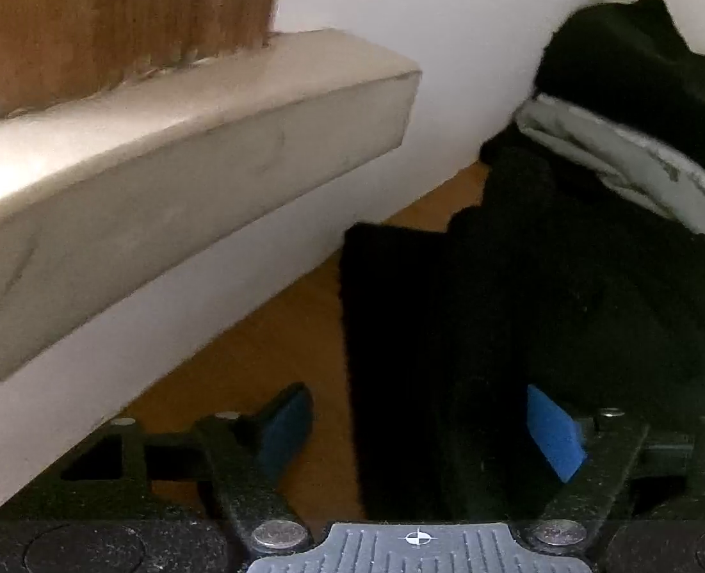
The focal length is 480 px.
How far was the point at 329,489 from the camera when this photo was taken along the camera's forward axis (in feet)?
0.556

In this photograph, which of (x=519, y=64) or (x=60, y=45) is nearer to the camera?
(x=60, y=45)

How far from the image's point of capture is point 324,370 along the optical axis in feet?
0.674

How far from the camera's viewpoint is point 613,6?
0.352 meters

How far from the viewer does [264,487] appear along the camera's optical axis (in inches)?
2.91

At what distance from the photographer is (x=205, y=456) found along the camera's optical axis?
0.277ft

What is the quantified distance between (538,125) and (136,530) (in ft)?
1.335

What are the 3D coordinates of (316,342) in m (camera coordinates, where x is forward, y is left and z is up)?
(0.215, 0.017, -0.026)

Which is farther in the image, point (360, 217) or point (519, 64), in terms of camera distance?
point (519, 64)

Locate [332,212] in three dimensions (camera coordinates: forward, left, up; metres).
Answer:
(0.230, 0.010, 0.036)

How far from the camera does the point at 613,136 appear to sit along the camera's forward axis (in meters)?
0.351

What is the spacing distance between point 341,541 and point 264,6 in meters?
0.112

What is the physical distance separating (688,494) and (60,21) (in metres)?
0.133

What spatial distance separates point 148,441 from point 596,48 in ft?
1.457

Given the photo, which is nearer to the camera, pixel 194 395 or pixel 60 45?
pixel 60 45

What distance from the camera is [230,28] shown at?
9.6 cm

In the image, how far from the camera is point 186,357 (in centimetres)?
19.3

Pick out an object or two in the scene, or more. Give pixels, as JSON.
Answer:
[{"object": "beige ledge", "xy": [153, 172]}]
